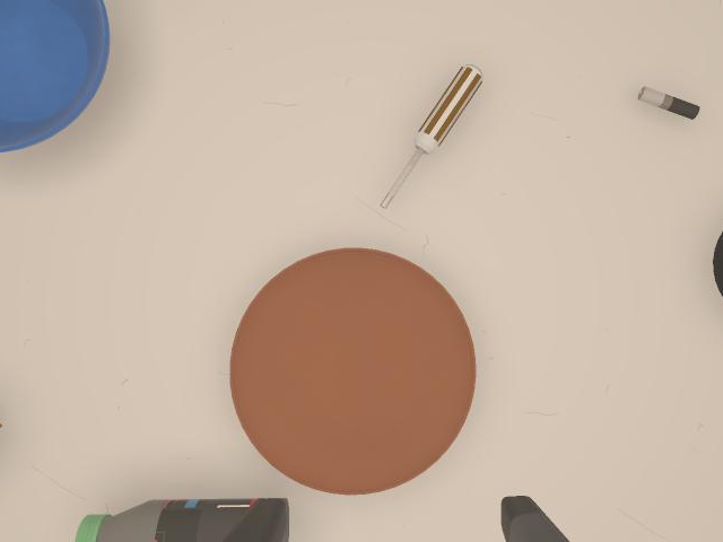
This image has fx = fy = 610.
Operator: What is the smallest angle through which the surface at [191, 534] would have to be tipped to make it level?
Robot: 24 degrees
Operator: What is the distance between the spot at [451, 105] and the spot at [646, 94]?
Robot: 147mm
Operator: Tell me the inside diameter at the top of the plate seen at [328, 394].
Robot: 170mm
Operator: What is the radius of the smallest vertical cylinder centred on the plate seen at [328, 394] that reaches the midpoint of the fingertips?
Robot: 20mm
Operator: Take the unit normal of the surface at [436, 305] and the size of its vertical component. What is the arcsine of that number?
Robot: 71 degrees
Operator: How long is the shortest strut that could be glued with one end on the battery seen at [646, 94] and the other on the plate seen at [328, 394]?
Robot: 204mm
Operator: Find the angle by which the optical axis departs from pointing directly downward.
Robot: 3 degrees
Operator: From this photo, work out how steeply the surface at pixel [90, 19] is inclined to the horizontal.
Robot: 47 degrees
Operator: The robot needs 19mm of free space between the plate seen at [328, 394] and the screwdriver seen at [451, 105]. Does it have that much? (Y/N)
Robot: Y
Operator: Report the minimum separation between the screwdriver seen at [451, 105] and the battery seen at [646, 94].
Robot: 118mm
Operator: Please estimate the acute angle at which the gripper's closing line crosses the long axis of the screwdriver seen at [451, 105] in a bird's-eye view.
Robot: 56 degrees
